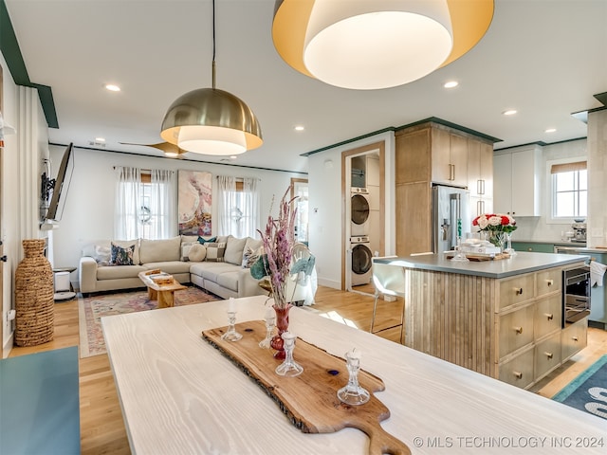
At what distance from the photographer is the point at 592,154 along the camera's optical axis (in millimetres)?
3848

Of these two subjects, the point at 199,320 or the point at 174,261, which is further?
the point at 174,261

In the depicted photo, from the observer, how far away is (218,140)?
1.58 metres

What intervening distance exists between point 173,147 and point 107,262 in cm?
251

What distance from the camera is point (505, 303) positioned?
2.00 metres

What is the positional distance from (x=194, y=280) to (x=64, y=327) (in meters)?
2.24

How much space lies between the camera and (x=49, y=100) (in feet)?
11.9

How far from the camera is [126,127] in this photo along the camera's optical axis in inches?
184

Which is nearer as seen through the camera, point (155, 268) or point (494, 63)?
point (494, 63)

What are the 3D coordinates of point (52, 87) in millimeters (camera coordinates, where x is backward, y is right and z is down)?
(-3324, -2565, -1430)

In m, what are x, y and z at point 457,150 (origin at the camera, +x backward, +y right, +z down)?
(-4.77, 2.26, -1.13)

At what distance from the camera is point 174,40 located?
2.48m

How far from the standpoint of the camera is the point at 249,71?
2.97 m

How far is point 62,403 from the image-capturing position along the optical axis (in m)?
1.23

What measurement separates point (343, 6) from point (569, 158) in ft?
21.3

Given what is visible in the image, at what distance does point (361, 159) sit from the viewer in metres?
5.98

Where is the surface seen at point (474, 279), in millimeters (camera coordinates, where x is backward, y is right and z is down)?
(-2053, 1081, 326)

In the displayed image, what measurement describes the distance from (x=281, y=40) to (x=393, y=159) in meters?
4.22

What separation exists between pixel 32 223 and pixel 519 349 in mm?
4505

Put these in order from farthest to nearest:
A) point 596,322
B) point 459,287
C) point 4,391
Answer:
point 596,322, point 459,287, point 4,391

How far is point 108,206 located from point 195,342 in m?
5.96

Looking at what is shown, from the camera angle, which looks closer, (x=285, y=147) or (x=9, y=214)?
(x=9, y=214)

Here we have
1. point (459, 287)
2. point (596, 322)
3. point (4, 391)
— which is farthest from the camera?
point (596, 322)
